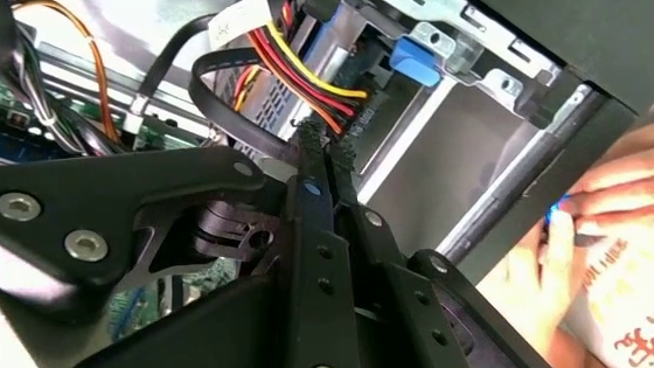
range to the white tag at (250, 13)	16 cm
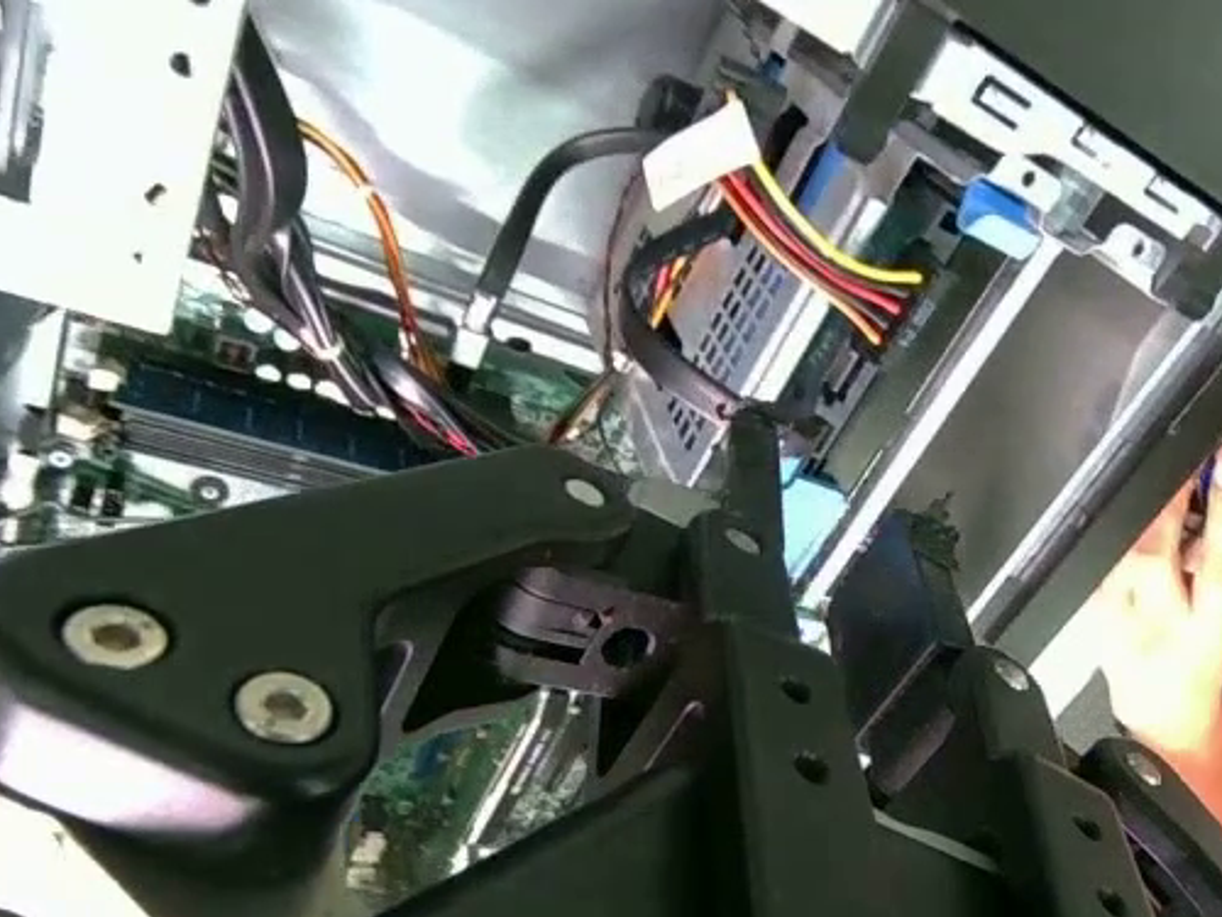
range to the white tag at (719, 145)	20 cm
